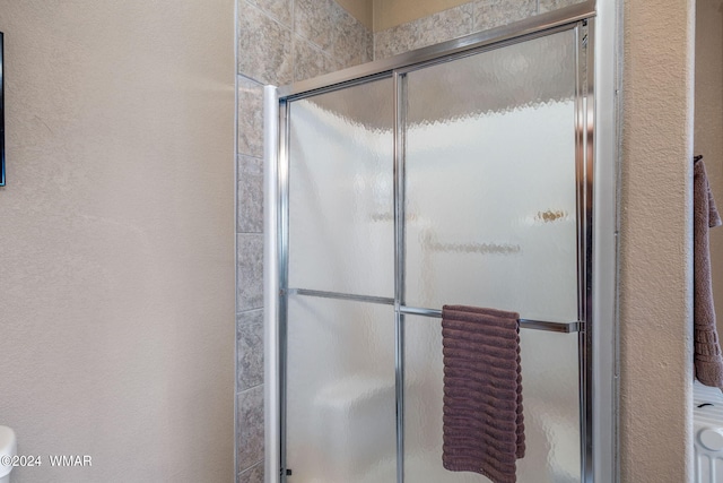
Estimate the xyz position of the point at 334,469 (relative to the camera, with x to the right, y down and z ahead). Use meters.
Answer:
(-0.10, 0.84, 1.46)

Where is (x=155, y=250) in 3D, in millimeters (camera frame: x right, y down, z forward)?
(-604, 26, 1160)

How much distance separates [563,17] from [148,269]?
4.24 feet

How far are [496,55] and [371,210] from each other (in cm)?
58

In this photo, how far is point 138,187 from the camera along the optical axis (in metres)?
1.12

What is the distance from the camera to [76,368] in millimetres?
998

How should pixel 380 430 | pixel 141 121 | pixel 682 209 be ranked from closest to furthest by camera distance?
pixel 682 209 < pixel 141 121 < pixel 380 430

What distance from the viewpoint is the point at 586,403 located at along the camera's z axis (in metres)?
0.96

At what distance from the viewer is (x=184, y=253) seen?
1.24m

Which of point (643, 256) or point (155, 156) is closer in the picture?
point (643, 256)

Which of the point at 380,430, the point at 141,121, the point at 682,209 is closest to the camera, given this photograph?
the point at 682,209

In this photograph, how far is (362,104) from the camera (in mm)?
1358

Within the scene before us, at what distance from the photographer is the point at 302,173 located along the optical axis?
59.2 inches

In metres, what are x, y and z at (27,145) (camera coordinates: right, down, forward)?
(-0.77, -0.22, 0.91)

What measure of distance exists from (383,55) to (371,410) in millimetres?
1793

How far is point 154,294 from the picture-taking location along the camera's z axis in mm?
1161

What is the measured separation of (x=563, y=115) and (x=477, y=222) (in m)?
0.34

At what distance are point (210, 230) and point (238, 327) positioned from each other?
365mm

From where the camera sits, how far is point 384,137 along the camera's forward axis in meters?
1.29

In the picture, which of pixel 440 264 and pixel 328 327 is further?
pixel 328 327

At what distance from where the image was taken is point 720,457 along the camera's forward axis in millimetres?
1165

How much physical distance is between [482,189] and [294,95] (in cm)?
82

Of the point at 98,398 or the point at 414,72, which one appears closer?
the point at 98,398
